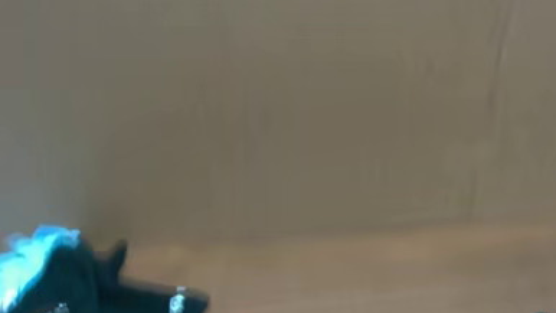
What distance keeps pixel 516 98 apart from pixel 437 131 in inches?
4.74

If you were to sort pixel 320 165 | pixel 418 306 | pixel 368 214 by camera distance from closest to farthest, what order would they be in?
1. pixel 418 306
2. pixel 320 165
3. pixel 368 214

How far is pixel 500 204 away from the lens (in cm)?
70.6

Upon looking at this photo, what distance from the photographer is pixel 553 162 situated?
0.687 m

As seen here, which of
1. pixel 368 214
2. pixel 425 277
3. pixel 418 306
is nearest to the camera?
pixel 418 306

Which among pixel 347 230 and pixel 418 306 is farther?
pixel 347 230

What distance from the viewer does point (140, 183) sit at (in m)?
0.621

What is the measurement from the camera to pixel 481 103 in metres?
0.632

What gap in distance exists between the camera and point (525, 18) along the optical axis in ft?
1.937

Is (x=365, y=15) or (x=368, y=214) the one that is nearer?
(x=365, y=15)

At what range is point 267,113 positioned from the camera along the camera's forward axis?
600 mm

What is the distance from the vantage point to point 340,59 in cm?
58.3

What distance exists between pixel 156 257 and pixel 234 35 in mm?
313

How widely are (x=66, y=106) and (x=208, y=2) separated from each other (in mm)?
209

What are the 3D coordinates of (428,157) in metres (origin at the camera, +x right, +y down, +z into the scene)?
(0.215, 0.002, 0.657)

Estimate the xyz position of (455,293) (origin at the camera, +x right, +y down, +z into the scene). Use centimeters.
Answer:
(21.8, 16.8, 55.8)

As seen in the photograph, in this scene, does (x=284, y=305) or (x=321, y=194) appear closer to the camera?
(x=284, y=305)

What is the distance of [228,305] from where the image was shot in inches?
21.57

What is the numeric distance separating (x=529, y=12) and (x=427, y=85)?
0.159 m

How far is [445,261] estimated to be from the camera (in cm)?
62.1

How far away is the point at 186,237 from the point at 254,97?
0.223 m

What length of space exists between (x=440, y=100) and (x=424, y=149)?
7.3 cm

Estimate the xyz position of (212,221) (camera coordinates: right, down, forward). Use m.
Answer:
(-0.090, 0.091, 0.657)
